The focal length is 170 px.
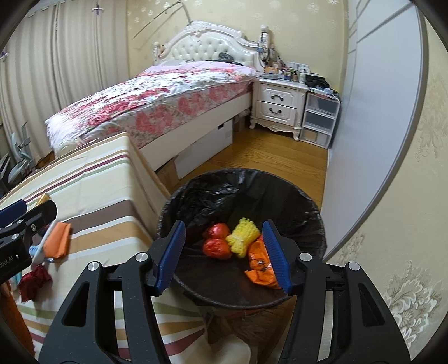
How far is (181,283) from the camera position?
186mm

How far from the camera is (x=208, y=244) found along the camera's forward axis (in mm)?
304

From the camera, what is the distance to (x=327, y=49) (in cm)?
117.2

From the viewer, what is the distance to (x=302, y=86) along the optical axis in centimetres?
130.9

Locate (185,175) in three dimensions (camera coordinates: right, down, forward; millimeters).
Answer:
(-279, -43, 1222)

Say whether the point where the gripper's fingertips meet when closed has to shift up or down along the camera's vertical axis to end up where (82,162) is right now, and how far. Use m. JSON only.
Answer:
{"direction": "up", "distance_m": 0.076}

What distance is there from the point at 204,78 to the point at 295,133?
3.391ft

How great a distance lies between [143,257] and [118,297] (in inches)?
3.68

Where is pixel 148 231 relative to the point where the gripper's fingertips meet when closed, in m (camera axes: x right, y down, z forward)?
(-0.109, 0.035, 0.091)

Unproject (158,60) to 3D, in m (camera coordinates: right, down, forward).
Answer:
(-1.086, -1.969, 2.191)

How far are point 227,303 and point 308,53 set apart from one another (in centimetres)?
210.7

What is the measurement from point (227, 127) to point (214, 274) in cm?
129.8

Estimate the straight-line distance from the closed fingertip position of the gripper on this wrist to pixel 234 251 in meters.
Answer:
0.200

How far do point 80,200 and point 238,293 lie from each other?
11.02 inches

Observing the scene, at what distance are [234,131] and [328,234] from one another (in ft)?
4.199

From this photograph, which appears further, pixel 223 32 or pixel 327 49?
pixel 223 32

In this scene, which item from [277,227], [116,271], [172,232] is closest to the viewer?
[116,271]

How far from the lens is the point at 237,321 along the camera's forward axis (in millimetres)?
529

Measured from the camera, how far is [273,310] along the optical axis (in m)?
0.560

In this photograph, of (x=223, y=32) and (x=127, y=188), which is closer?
(x=127, y=188)

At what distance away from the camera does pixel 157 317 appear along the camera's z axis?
0.104m

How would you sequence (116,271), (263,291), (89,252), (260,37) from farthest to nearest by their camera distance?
1. (260,37)
2. (263,291)
3. (89,252)
4. (116,271)

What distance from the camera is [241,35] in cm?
147.3

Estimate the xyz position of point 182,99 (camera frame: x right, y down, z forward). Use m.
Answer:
(-0.233, -0.451, 0.859)

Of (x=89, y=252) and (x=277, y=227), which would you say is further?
(x=277, y=227)

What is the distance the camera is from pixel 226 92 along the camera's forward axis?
1.183 metres

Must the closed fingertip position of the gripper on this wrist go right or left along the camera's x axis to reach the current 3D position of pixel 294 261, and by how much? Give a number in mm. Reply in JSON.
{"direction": "right", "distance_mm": 33}
